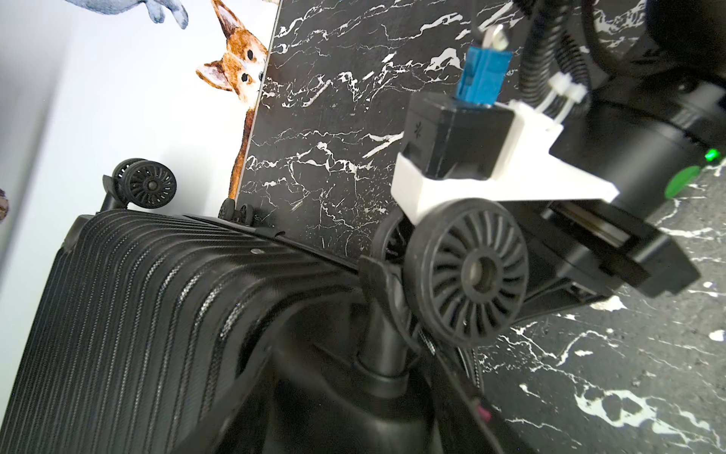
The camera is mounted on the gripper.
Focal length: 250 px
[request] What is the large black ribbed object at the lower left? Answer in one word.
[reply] Suitcase
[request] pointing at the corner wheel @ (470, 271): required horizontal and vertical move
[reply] Roughly 3.7 cm to the right and 3.7 cm up.
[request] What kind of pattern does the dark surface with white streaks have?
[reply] Marble veining
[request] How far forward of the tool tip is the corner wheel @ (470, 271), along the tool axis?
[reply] Roughly 0.5 cm.
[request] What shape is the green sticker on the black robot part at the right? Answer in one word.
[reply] Round
